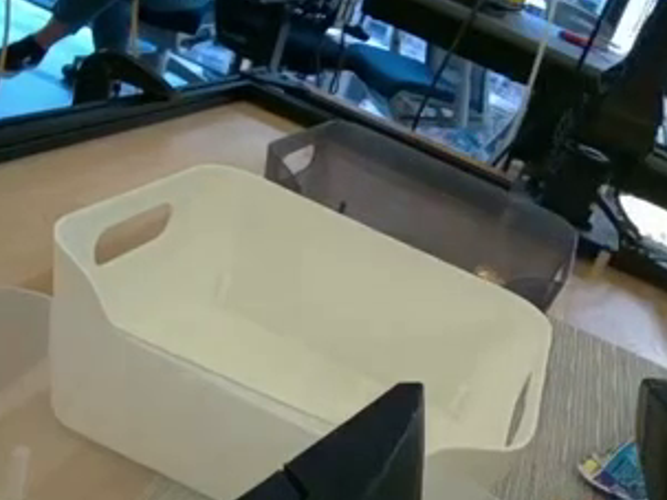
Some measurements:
camera range to the point at column 291, row 87 (meters): 0.836
the point at column 553, row 102 distance from lens (meters): 0.987
the point at column 111, row 14 depth (from camera) (meters): 2.535
the point at column 610, row 201 camera distance (meters): 0.742
the point at column 73, row 34 vs the point at column 263, row 371 farther: point at column 73, row 34
